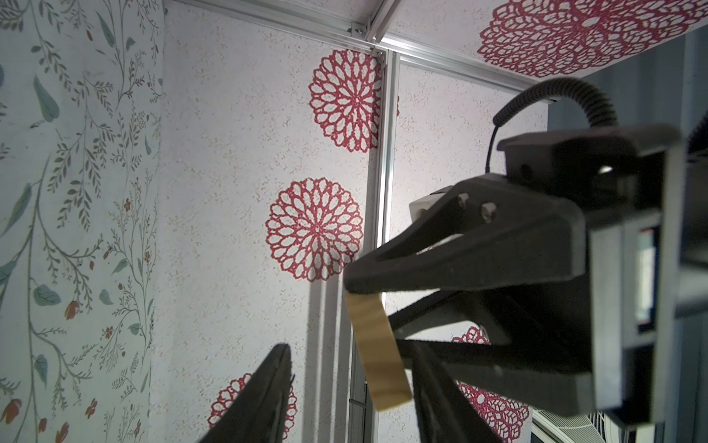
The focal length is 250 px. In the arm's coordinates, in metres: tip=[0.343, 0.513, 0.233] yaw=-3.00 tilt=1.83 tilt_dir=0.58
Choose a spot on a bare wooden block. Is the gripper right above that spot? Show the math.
Bare wooden block: at (389, 388)
Going straight down, the gripper lands at: (348, 356)
Offset right in the image: about 0.012 m
Offset up in the image: about 0.005 m, after correcting for the viewing angle (in raw pixels, the point is below the landing spot)
Image right, in the arm's axes = (cos(yaw), sin(yaw)) = (cos(-3.00), sin(-3.00)) = (-0.990, -0.141)
Image up, in the arm's axes = (-sin(yaw), cos(yaw)) = (0.141, -0.990)
Move = offset right * image right + offset up * image up = 0.012 * (-0.990, -0.141) + 0.005 * (0.141, -0.990) = (-0.011, -0.007) m
New position = tip + move = (0.343, 0.513) + (-0.011, -0.007) = (0.332, 0.506) m
Distance to move = sqrt((-0.011)^2 + (-0.007)^2) = 0.013 m
Lined up (within 0.02 m)? 0.013 < 0.02, so yes
